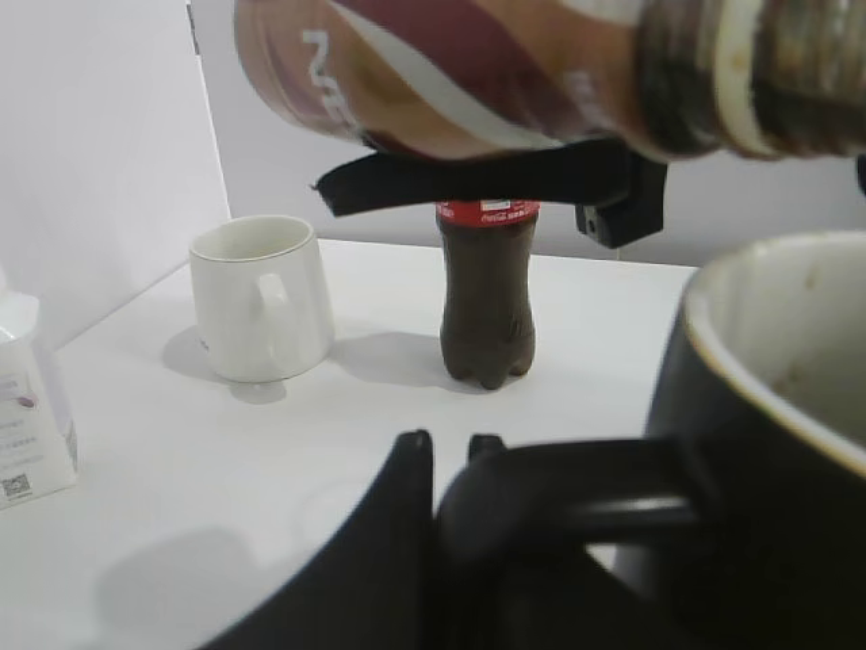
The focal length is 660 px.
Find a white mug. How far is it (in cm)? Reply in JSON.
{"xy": [260, 299], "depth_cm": 41.9}
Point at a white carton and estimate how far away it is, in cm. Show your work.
Location: (27, 421)
Edges: (39, 306), (39, 497)
Size in pixels = 497 - 306 = 191 px
Physical size ≈ 10.1 cm
Depth = focal length * physical size / size in pixels = 660 * 10.1 / 191 = 34.9 cm
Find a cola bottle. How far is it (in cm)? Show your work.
Location: (486, 290)
Edges: (445, 295), (528, 295)
Size in pixels = 528 - 445 = 83 px
Physical size ≈ 5.2 cm
Depth = focal length * physical size / size in pixels = 660 * 5.2 / 83 = 41.3 cm
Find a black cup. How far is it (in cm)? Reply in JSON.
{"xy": [771, 448], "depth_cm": 6.5}
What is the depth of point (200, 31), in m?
0.63
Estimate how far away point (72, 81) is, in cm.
49.9
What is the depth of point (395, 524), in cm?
8.5
